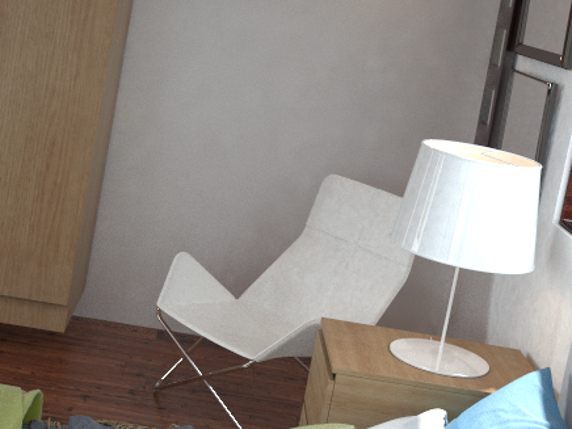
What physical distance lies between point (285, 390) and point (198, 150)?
988 millimetres

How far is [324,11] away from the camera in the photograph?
4.41 meters

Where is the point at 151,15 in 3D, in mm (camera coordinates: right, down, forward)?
(-520, -772, 4386)

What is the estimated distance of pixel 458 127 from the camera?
4529 millimetres

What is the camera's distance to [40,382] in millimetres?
3899

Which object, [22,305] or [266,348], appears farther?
[22,305]

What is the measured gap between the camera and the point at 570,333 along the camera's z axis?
3118mm

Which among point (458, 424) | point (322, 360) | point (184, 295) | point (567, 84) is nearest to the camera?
point (458, 424)

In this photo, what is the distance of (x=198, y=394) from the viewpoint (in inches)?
160

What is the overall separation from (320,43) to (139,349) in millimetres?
1358

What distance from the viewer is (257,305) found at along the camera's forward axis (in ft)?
13.6

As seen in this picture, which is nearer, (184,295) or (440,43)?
(184,295)

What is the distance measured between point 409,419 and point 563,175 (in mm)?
1026

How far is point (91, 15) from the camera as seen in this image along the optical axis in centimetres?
379

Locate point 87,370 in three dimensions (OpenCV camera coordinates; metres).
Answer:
(-0.69, 0.54, 4.08)

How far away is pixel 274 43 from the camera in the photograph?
4427mm

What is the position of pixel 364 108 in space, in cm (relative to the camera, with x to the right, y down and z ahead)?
(31, -42, 450)

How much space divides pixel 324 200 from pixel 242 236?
530 millimetres

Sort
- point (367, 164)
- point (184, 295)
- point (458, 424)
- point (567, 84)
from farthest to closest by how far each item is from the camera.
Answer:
point (367, 164) → point (184, 295) → point (567, 84) → point (458, 424)

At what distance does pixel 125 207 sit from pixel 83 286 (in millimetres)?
344

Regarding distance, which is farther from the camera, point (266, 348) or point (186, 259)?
point (186, 259)

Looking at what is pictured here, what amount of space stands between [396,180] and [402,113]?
0.27 meters

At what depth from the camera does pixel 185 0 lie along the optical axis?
4.38 m
